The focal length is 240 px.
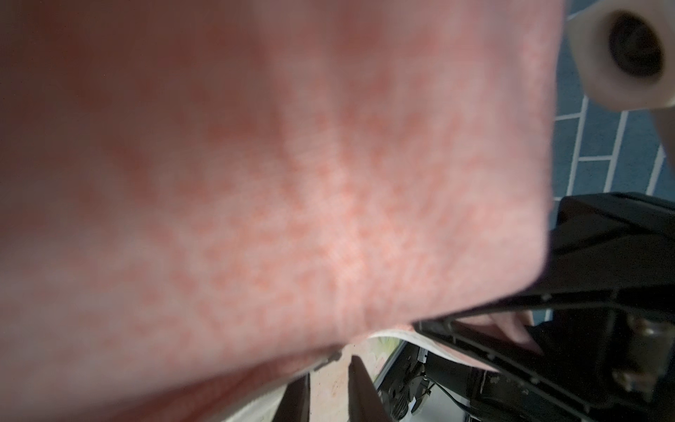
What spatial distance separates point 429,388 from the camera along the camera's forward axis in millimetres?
363

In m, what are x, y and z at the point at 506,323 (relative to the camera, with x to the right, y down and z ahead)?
(0.067, 0.038, 0.091)

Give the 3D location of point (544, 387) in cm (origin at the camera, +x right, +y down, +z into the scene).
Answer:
(8.0, 6.0, 8.9)

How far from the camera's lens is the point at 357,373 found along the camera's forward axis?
7.9 cm

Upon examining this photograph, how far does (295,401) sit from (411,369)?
0.276m

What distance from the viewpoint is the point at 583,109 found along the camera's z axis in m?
0.345

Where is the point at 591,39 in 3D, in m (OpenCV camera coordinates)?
(0.075, -0.049, 0.068)

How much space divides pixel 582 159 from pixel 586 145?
0.81 inches

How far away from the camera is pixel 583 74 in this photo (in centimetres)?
7.5

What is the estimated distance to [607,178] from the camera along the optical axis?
0.350 m

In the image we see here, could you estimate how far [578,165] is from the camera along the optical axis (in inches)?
14.46

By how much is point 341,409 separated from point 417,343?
148 millimetres

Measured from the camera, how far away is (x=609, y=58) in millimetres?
67

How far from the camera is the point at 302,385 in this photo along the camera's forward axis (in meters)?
0.074

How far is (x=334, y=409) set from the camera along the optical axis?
0.203 m
